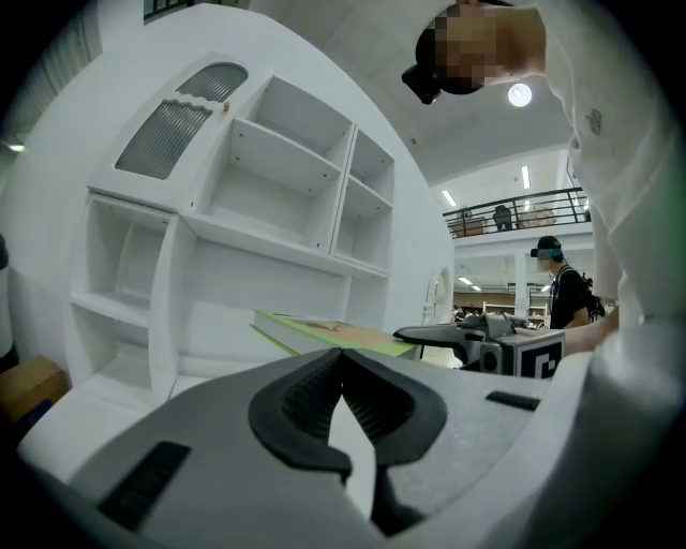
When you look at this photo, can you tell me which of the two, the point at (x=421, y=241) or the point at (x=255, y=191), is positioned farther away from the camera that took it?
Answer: The point at (x=421, y=241).
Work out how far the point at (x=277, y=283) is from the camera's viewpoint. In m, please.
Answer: 0.619 metres.
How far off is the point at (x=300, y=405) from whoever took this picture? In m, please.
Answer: 0.065 metres.
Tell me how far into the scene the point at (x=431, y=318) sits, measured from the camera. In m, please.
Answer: 1.318 metres.
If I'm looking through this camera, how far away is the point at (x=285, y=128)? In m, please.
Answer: 0.595 metres.
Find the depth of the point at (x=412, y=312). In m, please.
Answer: 1.184 metres.
